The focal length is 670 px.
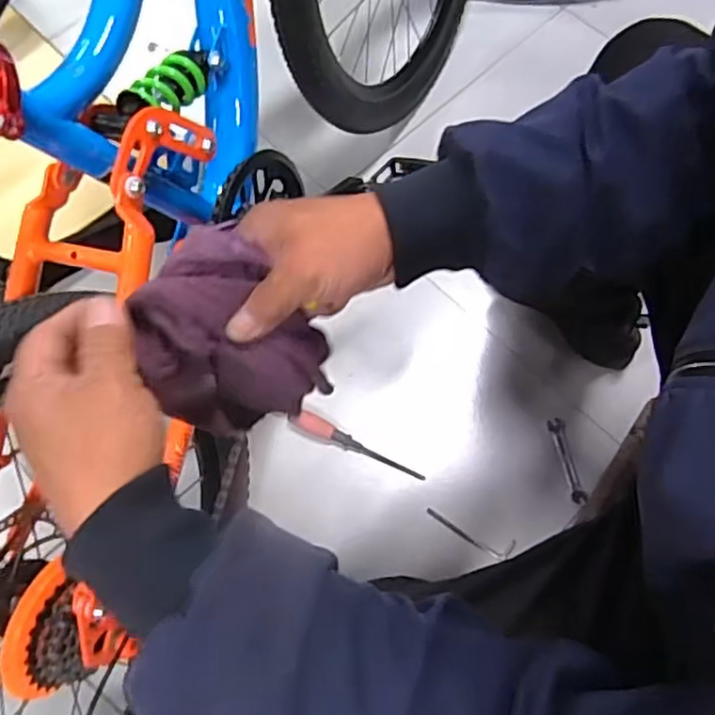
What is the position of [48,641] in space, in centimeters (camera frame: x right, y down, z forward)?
(-24.1, 22.2, 53.7)

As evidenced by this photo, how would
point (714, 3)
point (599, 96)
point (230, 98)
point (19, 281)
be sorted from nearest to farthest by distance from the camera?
point (599, 96) → point (19, 281) → point (230, 98) → point (714, 3)

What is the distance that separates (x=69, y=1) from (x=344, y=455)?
38.70 inches

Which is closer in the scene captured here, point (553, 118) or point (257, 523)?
point (257, 523)

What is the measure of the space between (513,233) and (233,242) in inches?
6.68

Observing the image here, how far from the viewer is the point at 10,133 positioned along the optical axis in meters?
0.438

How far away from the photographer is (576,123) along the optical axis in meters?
0.390

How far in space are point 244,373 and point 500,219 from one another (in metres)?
0.188

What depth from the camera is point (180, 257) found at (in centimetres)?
39.0

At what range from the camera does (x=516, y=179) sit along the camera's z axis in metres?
0.395

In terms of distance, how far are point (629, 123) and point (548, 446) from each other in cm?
60.1

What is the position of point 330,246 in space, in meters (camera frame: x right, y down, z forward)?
(-0.016, -0.066, 0.395)

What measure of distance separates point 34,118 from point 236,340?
0.750ft

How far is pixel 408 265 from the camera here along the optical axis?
0.441m

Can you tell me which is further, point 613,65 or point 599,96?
point 613,65

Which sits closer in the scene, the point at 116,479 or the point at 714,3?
the point at 116,479

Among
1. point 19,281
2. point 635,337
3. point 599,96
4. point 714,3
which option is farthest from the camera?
point 714,3

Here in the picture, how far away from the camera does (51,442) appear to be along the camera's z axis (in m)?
0.328

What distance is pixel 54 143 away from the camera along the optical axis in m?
0.495

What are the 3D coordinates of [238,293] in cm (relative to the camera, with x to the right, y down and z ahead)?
(-7.1, -3.8, 40.4)

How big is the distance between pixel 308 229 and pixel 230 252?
48 millimetres

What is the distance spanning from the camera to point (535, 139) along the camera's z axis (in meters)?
0.394

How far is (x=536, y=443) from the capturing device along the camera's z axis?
0.911 meters
